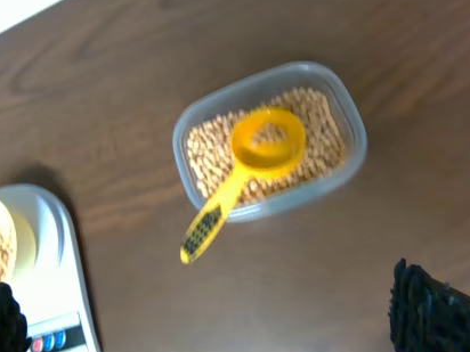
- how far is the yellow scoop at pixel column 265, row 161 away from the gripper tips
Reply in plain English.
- Straight-line range from the fingertips to the yellow scoop at pixel column 265, row 161: 9.8 inches.
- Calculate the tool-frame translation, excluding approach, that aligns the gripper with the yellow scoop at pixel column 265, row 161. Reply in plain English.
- To line the gripper up with the yellow scoop at pixel column 265, row 161 in its own frame, it should move 2.4 inches right and 2.0 inches down.
